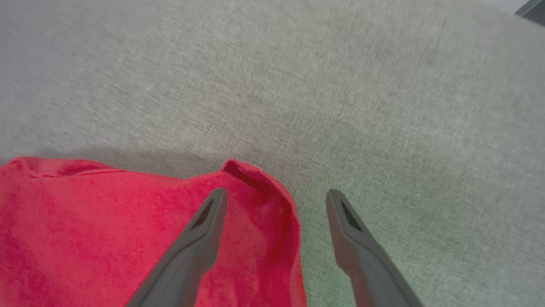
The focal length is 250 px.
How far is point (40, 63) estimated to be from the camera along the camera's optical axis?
0.163 meters

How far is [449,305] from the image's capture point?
14.1 centimetres

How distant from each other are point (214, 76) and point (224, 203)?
93mm

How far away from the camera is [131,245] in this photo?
0.444ft

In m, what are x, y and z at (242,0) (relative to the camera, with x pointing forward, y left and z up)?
(0.172, 0.021, 0.107)

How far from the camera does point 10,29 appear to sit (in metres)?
0.169

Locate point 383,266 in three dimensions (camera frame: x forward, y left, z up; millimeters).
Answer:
(69, -31, -32)

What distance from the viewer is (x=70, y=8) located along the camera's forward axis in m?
0.170

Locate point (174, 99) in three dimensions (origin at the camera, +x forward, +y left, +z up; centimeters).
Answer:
(15.7, 6.2, 3.4)

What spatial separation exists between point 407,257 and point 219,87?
0.153m

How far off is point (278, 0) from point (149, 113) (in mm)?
117

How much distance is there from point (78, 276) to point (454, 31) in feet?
0.928

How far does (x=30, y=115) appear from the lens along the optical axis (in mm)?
157

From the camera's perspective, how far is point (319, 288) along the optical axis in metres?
0.141

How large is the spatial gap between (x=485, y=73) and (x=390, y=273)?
0.174 meters

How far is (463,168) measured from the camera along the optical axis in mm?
153

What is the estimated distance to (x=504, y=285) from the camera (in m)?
0.144

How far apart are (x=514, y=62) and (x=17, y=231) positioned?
1.097 ft
